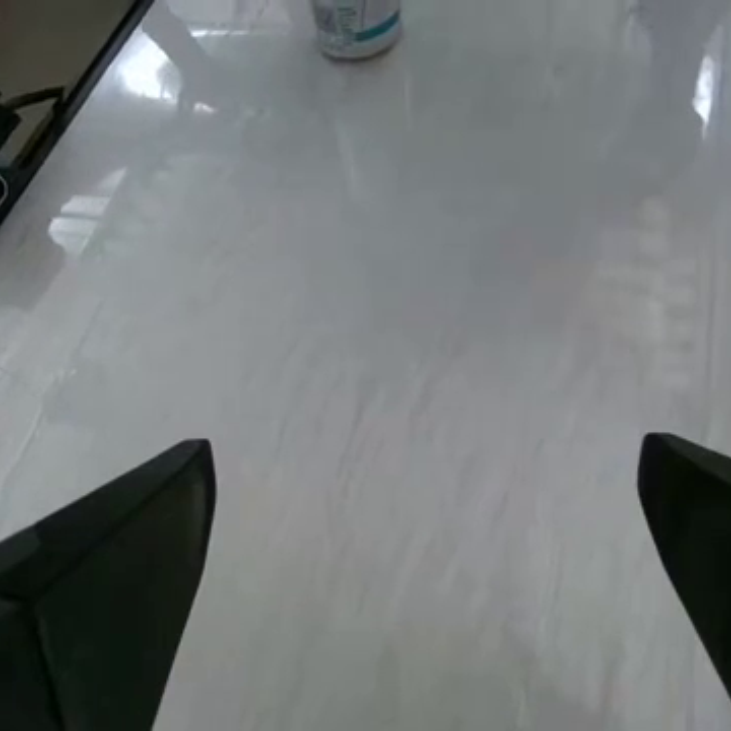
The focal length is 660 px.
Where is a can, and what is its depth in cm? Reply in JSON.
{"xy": [350, 37], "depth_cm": 38.1}
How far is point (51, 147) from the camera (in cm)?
39.4
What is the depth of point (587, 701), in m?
0.221
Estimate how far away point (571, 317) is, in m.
0.291
